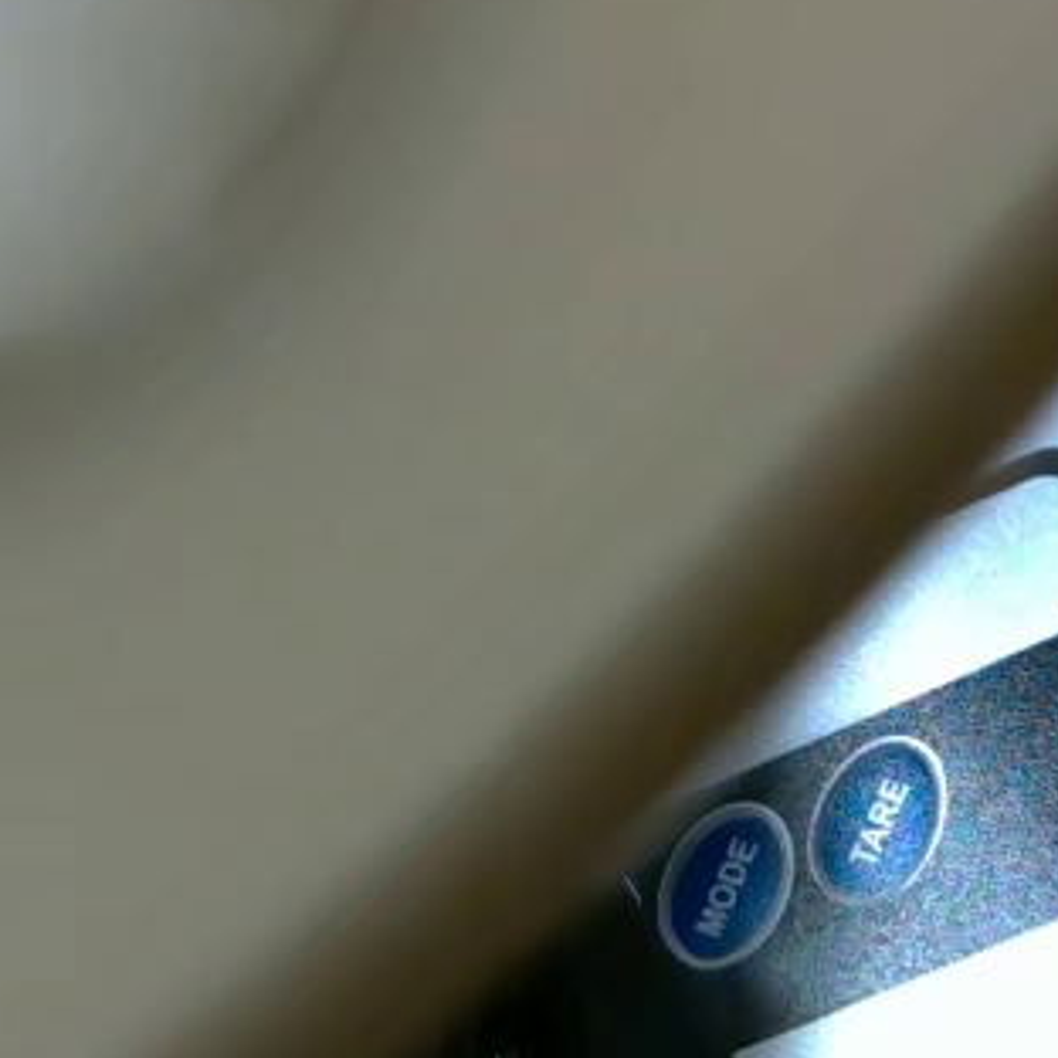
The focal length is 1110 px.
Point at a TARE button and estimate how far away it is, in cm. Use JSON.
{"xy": [883, 808], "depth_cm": 9.5}
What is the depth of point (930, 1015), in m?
0.096
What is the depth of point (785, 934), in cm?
9.6
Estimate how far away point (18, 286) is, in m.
0.094
